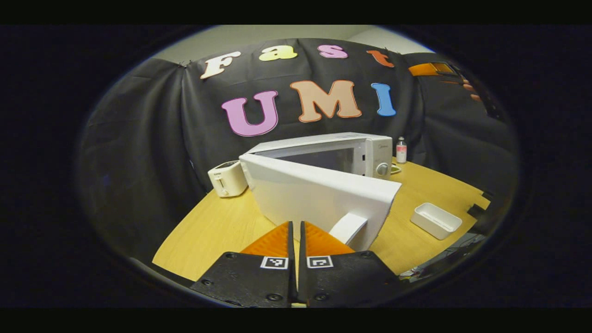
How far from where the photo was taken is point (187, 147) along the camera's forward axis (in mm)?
683

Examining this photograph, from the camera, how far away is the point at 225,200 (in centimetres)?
54.3

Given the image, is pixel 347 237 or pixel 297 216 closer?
pixel 347 237

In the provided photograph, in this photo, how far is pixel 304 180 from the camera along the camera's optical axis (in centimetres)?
17.4

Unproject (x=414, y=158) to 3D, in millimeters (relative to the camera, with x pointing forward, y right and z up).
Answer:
(742, 788, 90)

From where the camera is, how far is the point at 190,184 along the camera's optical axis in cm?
69.7

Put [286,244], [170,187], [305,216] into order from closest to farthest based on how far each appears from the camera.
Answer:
1. [286,244]
2. [305,216]
3. [170,187]

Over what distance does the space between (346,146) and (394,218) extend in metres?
0.25

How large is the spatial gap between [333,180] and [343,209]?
37mm

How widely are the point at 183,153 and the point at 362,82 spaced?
1119 millimetres

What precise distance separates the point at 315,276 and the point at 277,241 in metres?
0.05

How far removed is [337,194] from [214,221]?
1.411 ft

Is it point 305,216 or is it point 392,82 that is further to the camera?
point 392,82

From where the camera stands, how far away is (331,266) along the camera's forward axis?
0.217ft

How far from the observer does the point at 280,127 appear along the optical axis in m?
0.71

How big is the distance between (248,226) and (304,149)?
0.28m

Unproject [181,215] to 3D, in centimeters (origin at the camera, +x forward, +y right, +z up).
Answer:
(58.9, -63.2, -28.1)

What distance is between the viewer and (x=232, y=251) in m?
0.27

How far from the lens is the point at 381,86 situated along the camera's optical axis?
2.050ft

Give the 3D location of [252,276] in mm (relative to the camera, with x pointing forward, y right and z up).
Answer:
(56, -23, -64)

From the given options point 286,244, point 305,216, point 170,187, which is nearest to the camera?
point 286,244

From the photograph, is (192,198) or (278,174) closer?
(278,174)

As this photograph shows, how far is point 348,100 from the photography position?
2.198 ft
